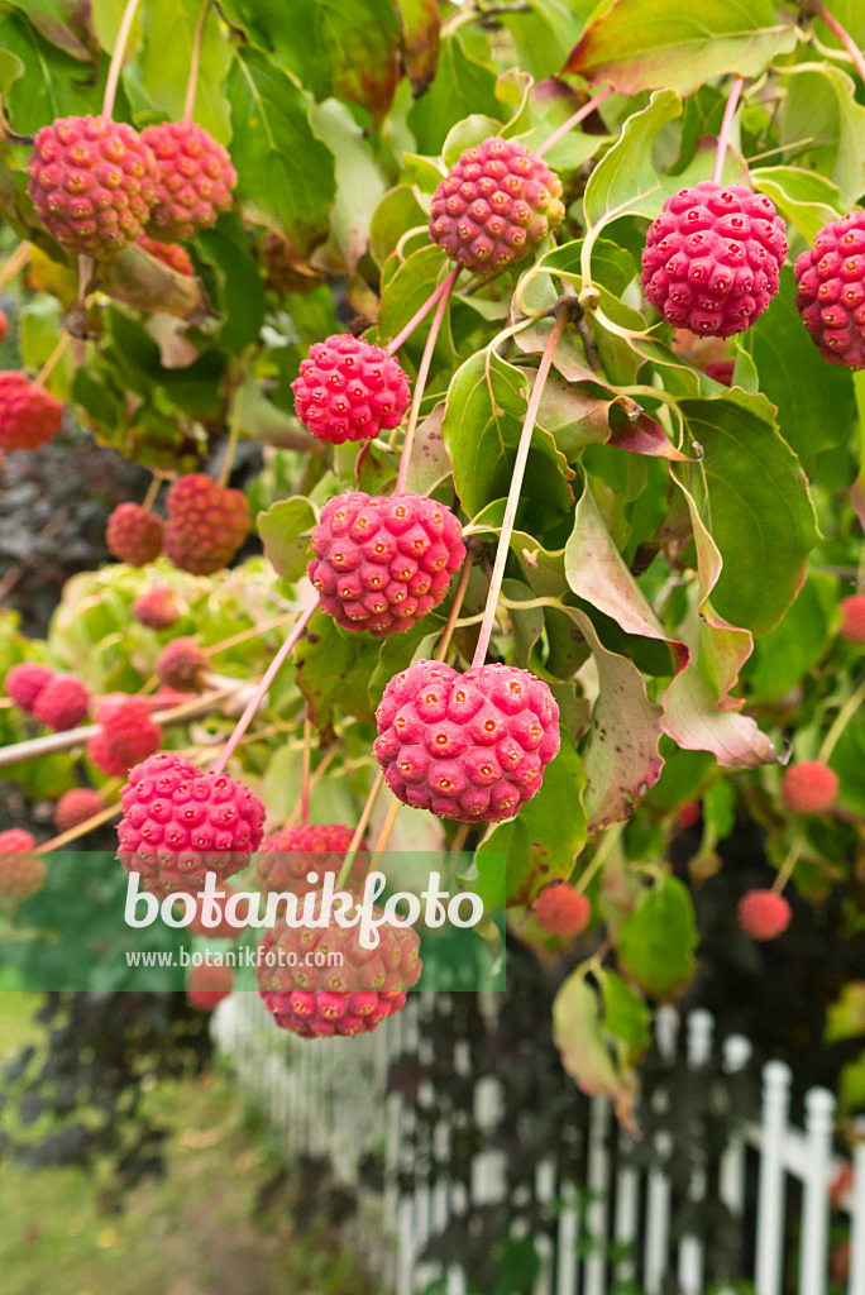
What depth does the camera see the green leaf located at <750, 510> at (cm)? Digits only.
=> 21.6
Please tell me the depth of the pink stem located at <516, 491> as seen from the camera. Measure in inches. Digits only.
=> 6.8
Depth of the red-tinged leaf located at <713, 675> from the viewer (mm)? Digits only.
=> 199
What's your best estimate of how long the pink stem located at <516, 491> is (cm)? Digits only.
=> 5.0
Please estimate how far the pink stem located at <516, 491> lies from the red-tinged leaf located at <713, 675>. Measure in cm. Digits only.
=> 5.0
